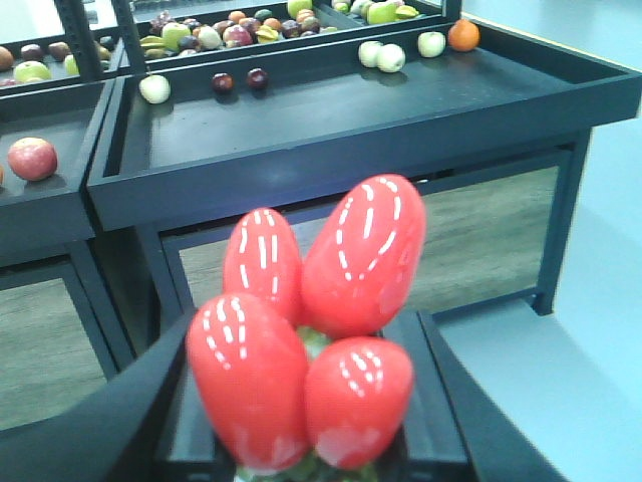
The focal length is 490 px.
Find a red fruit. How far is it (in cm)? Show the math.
Pixel: (359, 379)
Endpoints: (305, 384), (402, 417)
Size in pixels = √((402 - 305)² + (417 - 384)²) = 102 px
Actual size ≈ 1.6 cm
Distance from the camera = focal length · actual size / size in pixels = 490 · 1.6 / 102 = 7.7 cm
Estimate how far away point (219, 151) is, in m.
1.13
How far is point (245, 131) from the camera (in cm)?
122.1
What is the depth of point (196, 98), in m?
1.47
